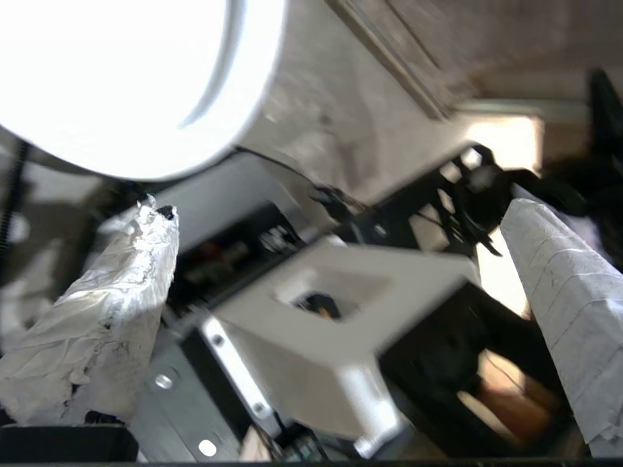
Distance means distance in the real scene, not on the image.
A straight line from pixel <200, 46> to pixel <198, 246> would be 317 millimeters long.
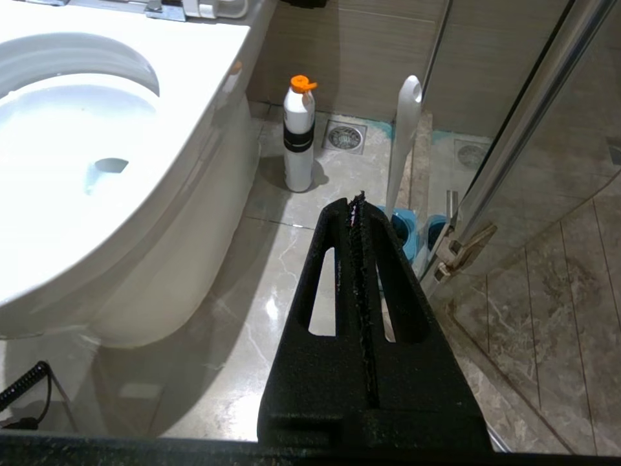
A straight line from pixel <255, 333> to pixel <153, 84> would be 435 millimeters long.
